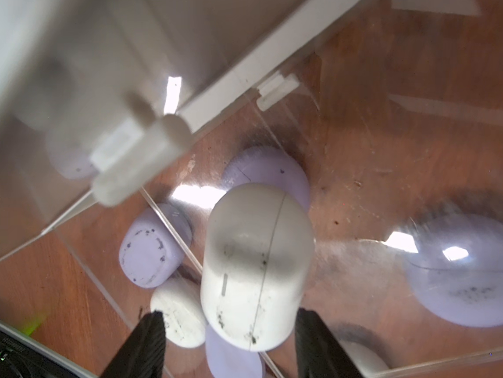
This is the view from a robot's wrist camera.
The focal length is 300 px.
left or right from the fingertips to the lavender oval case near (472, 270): right
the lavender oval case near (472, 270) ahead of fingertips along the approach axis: 3 cm
